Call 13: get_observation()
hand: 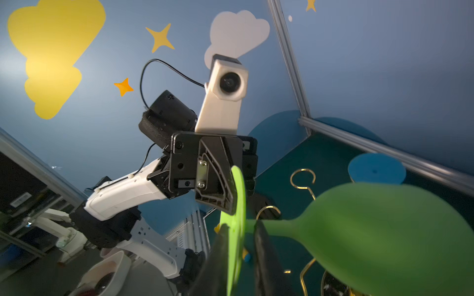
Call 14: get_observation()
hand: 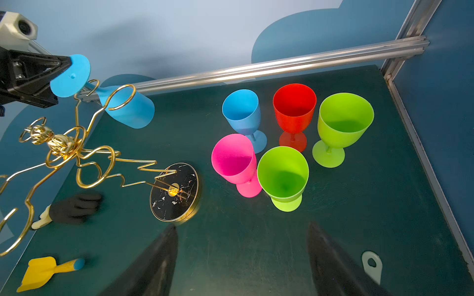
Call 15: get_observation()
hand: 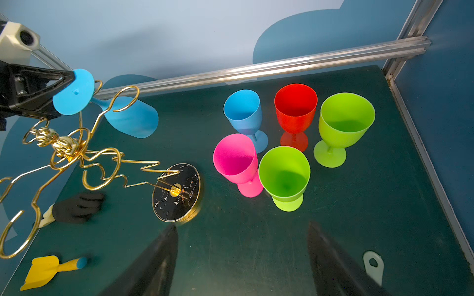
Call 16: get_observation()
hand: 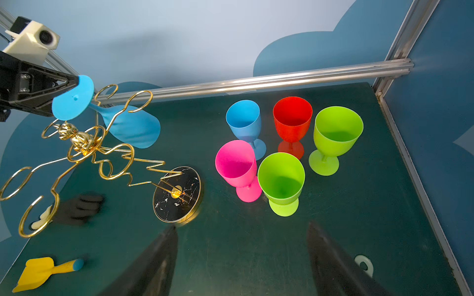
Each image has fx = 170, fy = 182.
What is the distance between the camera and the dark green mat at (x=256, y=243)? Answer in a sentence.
The photo places the dark green mat at (x=256, y=243) at a depth of 0.396 meters.
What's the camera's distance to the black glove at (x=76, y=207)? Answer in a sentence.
The depth of the black glove at (x=76, y=207) is 0.556 meters.
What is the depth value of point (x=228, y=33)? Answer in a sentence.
The depth of point (x=228, y=33) is 0.516 meters.
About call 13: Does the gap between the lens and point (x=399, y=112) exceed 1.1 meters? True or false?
False.
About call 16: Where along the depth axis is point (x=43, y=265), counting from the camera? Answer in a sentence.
Point (x=43, y=265) appears at a camera distance of 0.493 meters.
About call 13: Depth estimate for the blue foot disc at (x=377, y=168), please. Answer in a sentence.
Seen from the camera, the blue foot disc at (x=377, y=168) lies at a depth of 0.285 meters.
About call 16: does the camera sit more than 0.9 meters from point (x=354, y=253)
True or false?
False.
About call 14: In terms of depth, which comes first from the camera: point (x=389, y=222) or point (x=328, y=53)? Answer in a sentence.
Between point (x=328, y=53) and point (x=389, y=222), the nearer to the camera turns out to be point (x=389, y=222).
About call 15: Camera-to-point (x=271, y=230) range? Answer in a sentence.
The depth of point (x=271, y=230) is 0.385 meters.
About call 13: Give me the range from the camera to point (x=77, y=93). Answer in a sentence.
Measured from the camera, point (x=77, y=93) is 0.564 meters away.
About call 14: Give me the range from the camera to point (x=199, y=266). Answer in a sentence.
The depth of point (x=199, y=266) is 0.388 meters.
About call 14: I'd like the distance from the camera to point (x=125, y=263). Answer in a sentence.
From the lens, point (x=125, y=263) is about 0.439 meters away.
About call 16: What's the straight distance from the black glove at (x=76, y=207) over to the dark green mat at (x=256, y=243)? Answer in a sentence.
The vector from the black glove at (x=76, y=207) to the dark green mat at (x=256, y=243) has a length of 0.606 meters.
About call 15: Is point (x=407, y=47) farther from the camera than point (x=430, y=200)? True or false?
True.
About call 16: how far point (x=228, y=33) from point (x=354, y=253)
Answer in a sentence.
In the real scene, point (x=228, y=33) and point (x=354, y=253) are separated by 0.615 meters, point to point.
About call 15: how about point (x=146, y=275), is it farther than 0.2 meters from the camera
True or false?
False.
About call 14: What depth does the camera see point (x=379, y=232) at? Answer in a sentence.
The camera sees point (x=379, y=232) at a depth of 0.329 meters.
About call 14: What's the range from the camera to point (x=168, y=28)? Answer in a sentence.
The distance between the lens and point (x=168, y=28) is 0.513 meters.
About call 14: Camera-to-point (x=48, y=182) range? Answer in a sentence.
Point (x=48, y=182) sits 0.651 meters from the camera.
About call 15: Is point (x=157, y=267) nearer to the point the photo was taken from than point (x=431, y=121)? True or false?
True.
